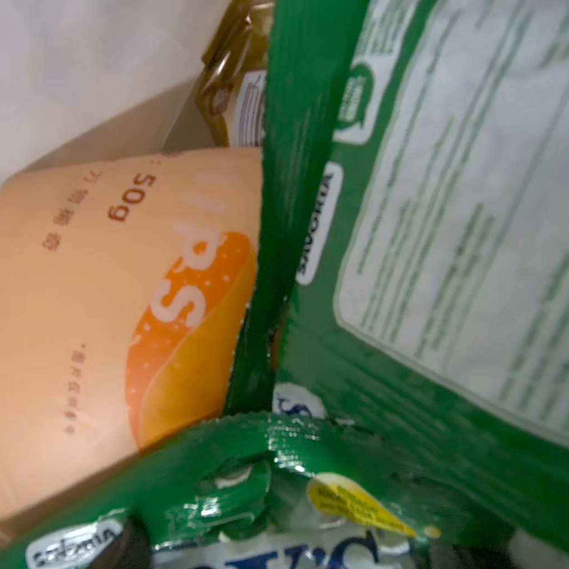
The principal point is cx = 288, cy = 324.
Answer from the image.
What is the vector from the point where the gripper's fingertips close together to the bigger green packet? Camera axes: x right, y down, z forward. Unit: cm.
[3.4, -5.9, -4.5]
